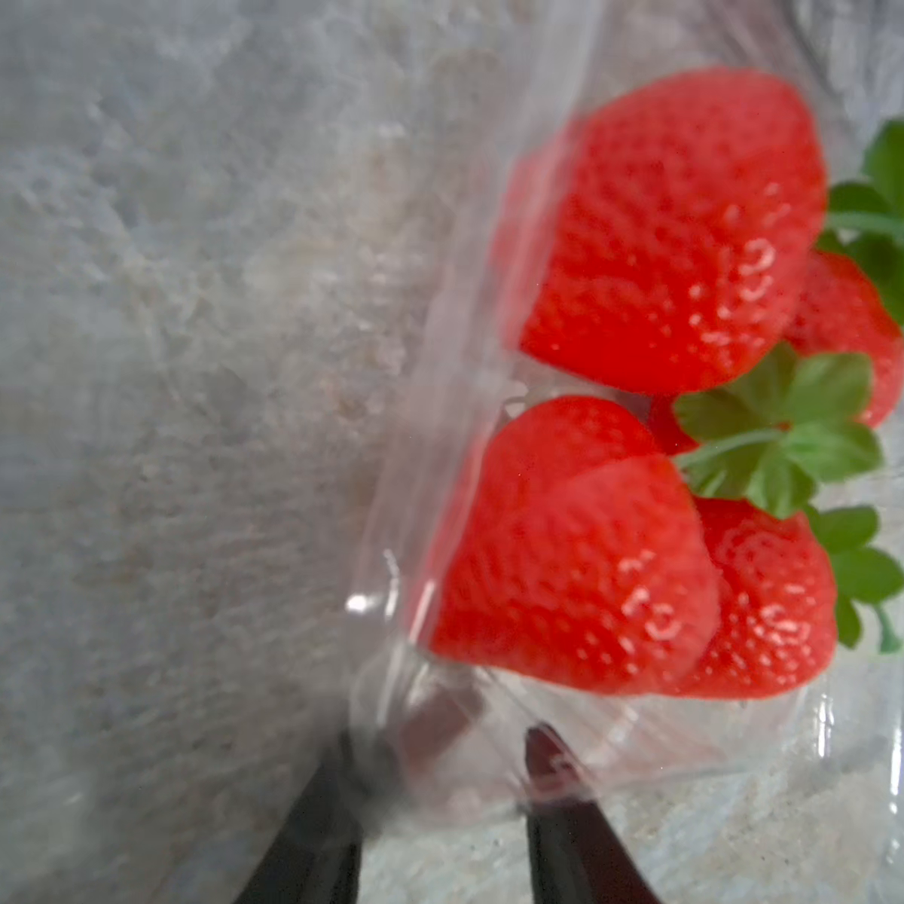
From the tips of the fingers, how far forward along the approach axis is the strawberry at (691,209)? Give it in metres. 0.014 metres
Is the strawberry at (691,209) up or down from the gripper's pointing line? Up
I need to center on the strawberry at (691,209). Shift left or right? Right
